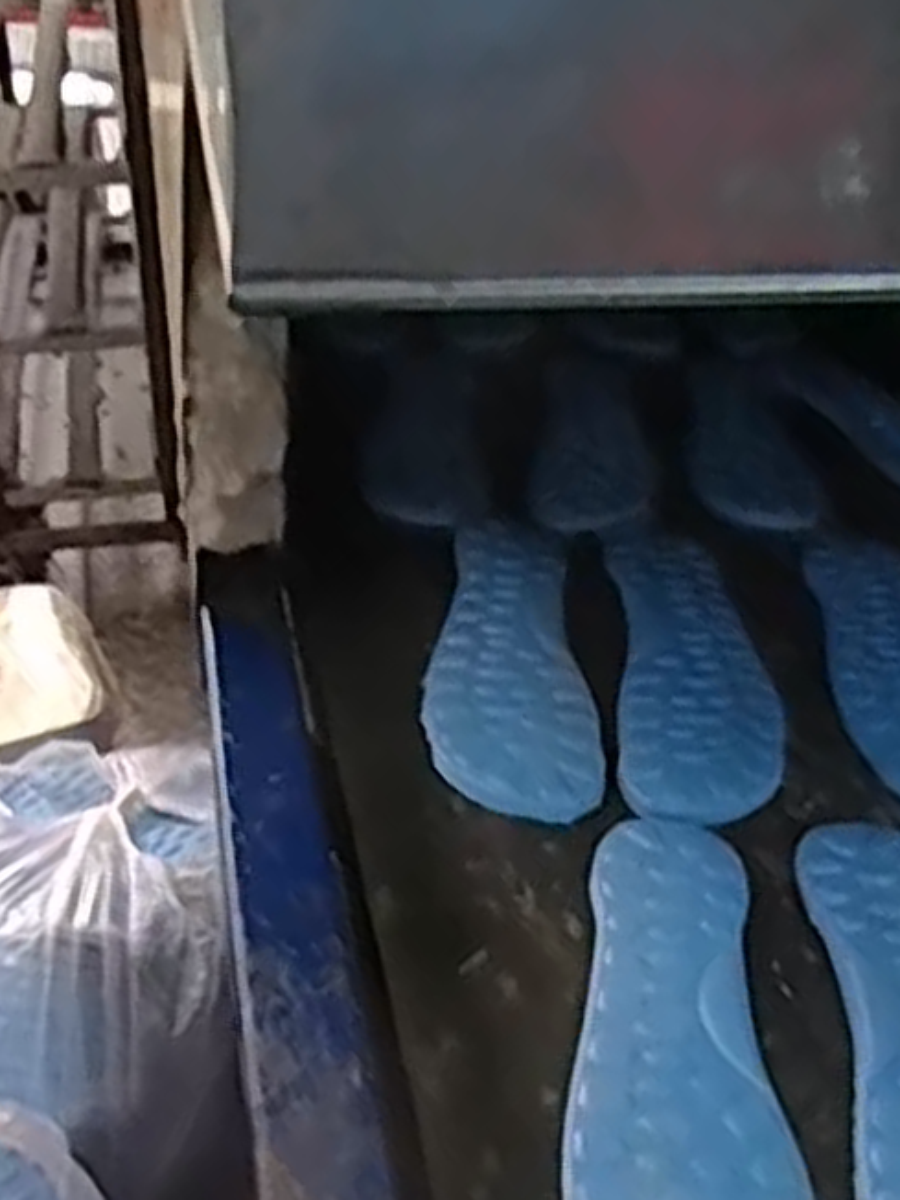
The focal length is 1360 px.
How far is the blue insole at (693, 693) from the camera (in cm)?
69.9
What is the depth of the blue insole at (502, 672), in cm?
69.2
